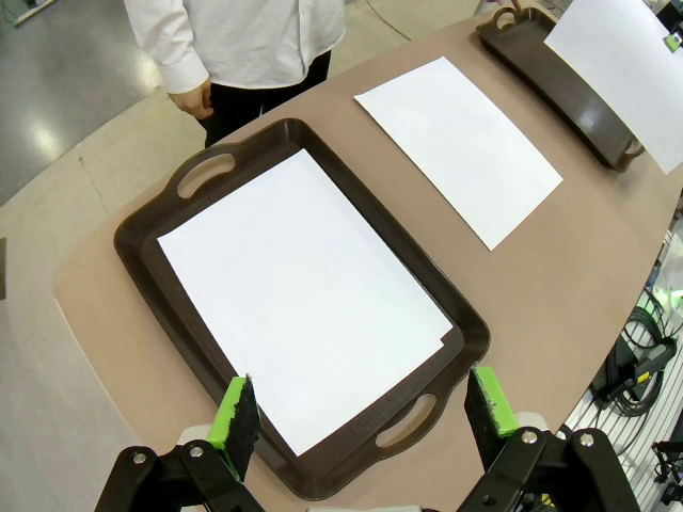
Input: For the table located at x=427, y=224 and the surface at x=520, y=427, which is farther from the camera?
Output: the table located at x=427, y=224
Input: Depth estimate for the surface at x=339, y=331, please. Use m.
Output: 0.432 metres
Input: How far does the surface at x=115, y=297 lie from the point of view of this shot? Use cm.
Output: 40.3 centimetres
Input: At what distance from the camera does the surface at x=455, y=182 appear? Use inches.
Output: 20.2 inches
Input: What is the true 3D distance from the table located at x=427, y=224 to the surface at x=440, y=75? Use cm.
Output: 28.8 centimetres
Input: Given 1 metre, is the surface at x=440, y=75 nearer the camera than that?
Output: yes
